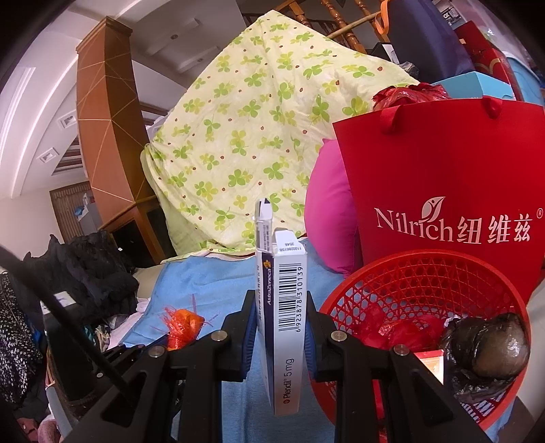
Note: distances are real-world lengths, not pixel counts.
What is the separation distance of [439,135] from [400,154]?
0.197 ft

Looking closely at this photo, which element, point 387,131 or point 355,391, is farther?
point 387,131

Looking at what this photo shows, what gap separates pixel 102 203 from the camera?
1.00 metres

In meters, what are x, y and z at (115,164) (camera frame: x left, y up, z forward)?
(0.953, 0.446, 0.907)

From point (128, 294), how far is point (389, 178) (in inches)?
40.50

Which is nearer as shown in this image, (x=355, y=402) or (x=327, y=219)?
(x=355, y=402)

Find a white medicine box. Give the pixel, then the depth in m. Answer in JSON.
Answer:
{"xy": [286, 324], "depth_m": 0.084}

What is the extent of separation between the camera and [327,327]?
0.08 meters

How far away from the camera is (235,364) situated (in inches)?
2.57

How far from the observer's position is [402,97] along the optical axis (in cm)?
28.2

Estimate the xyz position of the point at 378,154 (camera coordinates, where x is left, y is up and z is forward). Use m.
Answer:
(-0.133, 0.110, 0.229)

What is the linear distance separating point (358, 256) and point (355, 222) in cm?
8.8

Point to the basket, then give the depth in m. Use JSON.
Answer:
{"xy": [409, 283], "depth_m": 0.239}

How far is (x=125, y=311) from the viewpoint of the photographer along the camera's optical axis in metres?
0.70

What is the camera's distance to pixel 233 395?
266mm

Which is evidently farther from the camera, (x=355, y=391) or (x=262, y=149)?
(x=262, y=149)

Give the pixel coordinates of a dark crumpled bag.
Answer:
(491,348)

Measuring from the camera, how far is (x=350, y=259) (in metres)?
0.47

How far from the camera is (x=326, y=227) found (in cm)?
50.2

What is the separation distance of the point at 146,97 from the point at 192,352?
13.329ft
